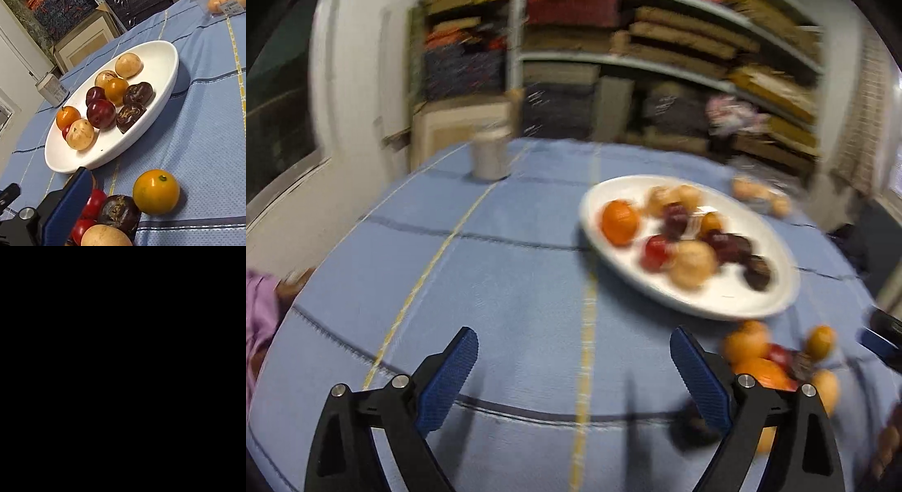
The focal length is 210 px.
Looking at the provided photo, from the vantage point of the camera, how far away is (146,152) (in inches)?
9.12

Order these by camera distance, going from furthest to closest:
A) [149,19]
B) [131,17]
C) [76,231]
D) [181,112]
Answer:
[131,17] → [149,19] → [181,112] → [76,231]

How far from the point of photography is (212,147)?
17.6 cm

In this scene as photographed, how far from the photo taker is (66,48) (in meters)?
1.567

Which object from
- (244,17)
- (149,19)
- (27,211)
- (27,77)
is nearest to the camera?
(27,211)

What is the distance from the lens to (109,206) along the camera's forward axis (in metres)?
0.190

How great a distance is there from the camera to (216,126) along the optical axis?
0.616 feet

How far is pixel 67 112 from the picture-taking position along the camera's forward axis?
0.361 meters

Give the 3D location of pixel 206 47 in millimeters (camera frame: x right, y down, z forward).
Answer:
(122, -114, 288)

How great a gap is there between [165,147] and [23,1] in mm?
1941

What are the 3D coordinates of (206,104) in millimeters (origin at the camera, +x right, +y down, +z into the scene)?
(88, -19, 215)

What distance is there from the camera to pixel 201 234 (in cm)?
13.4

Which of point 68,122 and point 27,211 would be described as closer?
point 27,211

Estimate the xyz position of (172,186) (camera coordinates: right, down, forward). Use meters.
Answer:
(0.035, 0.048, 0.152)

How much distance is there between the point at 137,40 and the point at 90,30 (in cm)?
101.1

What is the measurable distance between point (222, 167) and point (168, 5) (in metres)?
1.336

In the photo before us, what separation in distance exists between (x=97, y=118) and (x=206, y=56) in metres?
0.174

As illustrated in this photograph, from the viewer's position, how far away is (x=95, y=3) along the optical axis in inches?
54.12

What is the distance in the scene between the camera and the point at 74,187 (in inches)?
3.94

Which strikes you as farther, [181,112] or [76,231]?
[181,112]

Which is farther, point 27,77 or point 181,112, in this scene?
point 27,77

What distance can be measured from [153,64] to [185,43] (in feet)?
0.223

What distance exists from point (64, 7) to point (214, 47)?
1.569 metres
